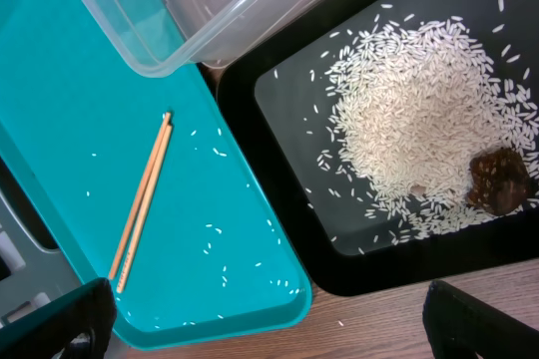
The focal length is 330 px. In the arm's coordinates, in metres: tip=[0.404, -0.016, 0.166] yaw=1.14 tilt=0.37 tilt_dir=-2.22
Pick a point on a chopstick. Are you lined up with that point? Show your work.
Chopstick: pixel (167, 116)
Where the gripper would land: (349, 153)
Error right in the picture ≈ -0.162 m
Error up in the picture ≈ 0.018 m
Picture right, in the arm's axes = (cos(yaw), sin(yaw)) = (cos(1.14), sin(1.14)) = (0.418, 0.909)
Picture up, in the arm's axes = (-sin(yaw), cos(yaw)) = (-0.909, 0.418)
Move = error right × picture right + error up × picture up = -0.162 × (0.418, 0.909) + 0.018 × (-0.909, 0.418) = (-0.084, -0.140) m
Goal = tip + move = (0.404, -0.016) + (-0.084, -0.140) = (0.320, -0.156) m
Distance to move = √((-0.084)² + (-0.140)²) = 0.163 m
Lined up (within 0.02 m)? 0.163 ≥ 0.02, so no
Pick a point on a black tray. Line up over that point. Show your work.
Black tray: pixel (537, 233)
Where the gripper would land: (349, 153)
Error right in the picture ≈ 0.125 m
Error up in the picture ≈ -0.039 m
Picture right, in the arm's axes = (cos(yaw), sin(yaw)) = (cos(1.14), sin(1.14)) = (0.418, 0.909)
Picture up, in the arm's axes = (-sin(yaw), cos(yaw)) = (-0.909, 0.418)
Move = error right × picture right + error up × picture up = 0.125 × (0.418, 0.909) + (-0.039) × (-0.909, 0.418) = (0.088, 0.097) m
Goal = tip + move = (0.404, -0.016) + (0.088, 0.097) = (0.492, 0.081) m
Distance to move = √(0.088² + 0.097²) = 0.131 m
Lined up before moving (within 0.02 m)? 0.131 ≥ 0.02, so no
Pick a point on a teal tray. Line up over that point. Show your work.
Teal tray: pixel (63, 105)
Where the gripper would land: (349, 153)
Error right in the picture ≈ -0.298 m
Error up in the picture ≈ 0.021 m
Picture right, in the arm's axes = (cos(yaw), sin(yaw)) = (cos(1.14), sin(1.14)) = (0.418, 0.909)
Picture up, in the arm's axes = (-sin(yaw), cos(yaw)) = (-0.909, 0.418)
Move = error right × picture right + error up × picture up = -0.298 × (0.418, 0.909) + 0.021 × (-0.909, 0.418) = (-0.144, -0.262) m
Goal = tip + move = (0.404, -0.016) + (-0.144, -0.262) = (0.260, -0.278) m
Distance to move = √((-0.144)² + (-0.262)²) = 0.299 m
Lined up before moving (within 0.02 m)? 0.299 ≥ 0.02, so no
